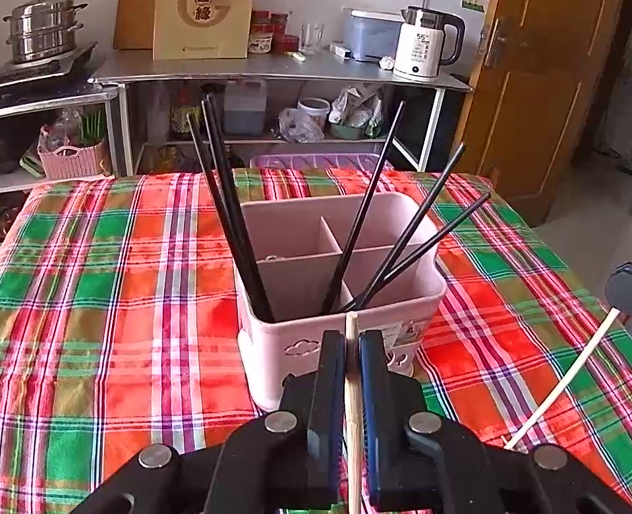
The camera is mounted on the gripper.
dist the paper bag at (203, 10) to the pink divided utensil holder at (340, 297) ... 44.9 inches
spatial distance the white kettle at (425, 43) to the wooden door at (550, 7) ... 22.9 inches
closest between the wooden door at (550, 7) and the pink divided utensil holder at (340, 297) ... the pink divided utensil holder
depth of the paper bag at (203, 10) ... 41.1 inches
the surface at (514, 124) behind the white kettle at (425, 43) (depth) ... 12.5 inches
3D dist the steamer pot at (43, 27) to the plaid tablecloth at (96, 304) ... 42.2 inches
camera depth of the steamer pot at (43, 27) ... 34.4 inches
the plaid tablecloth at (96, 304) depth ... 14.8 inches
